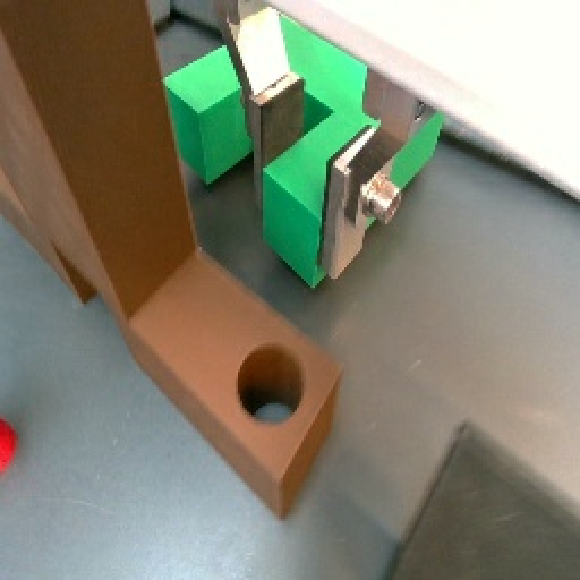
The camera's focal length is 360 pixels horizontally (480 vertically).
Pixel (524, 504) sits eight centimetres from the camera.
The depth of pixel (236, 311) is eleven centimetres.
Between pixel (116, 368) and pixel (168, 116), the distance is eight centimetres.
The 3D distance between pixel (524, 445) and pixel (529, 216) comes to ten centimetres.
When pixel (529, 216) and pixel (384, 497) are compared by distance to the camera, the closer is pixel (384, 497).
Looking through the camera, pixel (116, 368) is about fourteen centimetres away.
